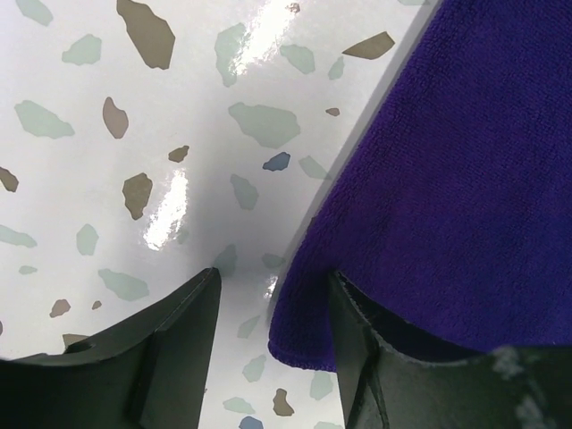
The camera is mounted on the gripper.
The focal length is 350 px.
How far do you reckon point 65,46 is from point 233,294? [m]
Straight line: 0.113 metres.
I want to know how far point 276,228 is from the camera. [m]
Approximately 0.146 metres.
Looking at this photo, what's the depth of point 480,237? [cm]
Somewhere near 15.1 centimetres.
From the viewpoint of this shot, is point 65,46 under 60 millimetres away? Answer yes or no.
No
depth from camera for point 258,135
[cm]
It's roughly 13.3 centimetres from the lens.
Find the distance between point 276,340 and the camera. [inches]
6.1 inches.
